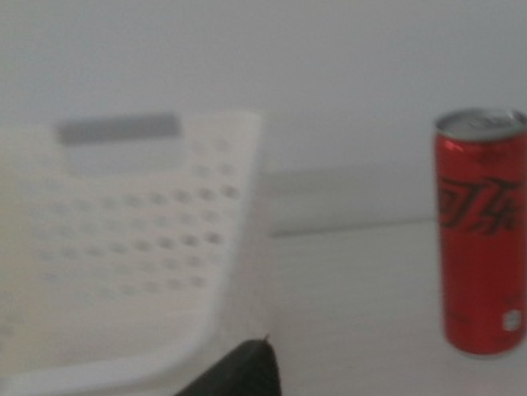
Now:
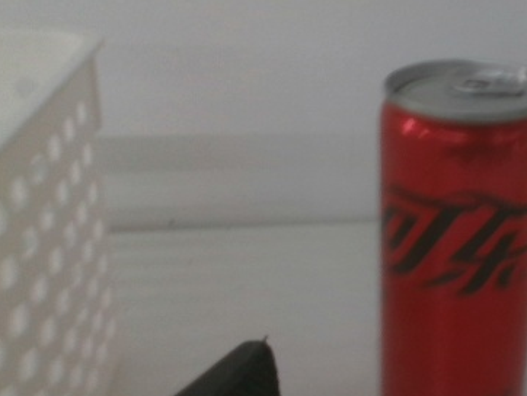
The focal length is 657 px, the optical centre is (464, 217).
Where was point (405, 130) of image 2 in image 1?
[448, 147]
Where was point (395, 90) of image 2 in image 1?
[439, 127]
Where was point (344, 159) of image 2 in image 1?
[399, 176]
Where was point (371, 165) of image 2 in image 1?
[419, 179]
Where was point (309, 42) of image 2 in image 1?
[372, 98]
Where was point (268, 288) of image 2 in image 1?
[359, 266]
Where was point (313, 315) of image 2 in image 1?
[391, 279]
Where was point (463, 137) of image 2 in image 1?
[479, 148]
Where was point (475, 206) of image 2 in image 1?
[488, 184]
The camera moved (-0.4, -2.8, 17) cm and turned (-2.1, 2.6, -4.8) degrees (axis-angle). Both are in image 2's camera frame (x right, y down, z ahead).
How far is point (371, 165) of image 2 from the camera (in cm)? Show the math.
Same point in image 1: (419, 179)
Lens distortion: small
Without the rotation = (419, 179) rotated by (2.1, -2.6, 4.8) degrees = (393, 150)
Parallax in x = 393 - 371 = 22 px
Pixels from centre = 393 - 464 = -71 px
Depth = (focal length × move right - pixels from centre × move ahead) / parallax = (657 × (-0.4) - (-71) × 17) / 22 = (-262.8 - (-1207)) / 22 = 944.2 / 22 = 42.9 cm
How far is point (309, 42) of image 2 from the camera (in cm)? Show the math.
Same point in image 1: (372, 98)
Lens distortion: small
Without the rotation = (372, 98) rotated by (2.1, -2.6, 4.8) degrees = (352, 63)
Parallax in x = 352 - 309 = 43 px
Pixels from centre = 352 - 464 = -112 px
Depth = (focal length × move right - pixels from centre × move ahead) / parallax = (657 × (-0.4) - (-112) × 17) / 43 = (-262.8 - (-1904)) / 43 = 1641.2 / 43 = 38.2 cm
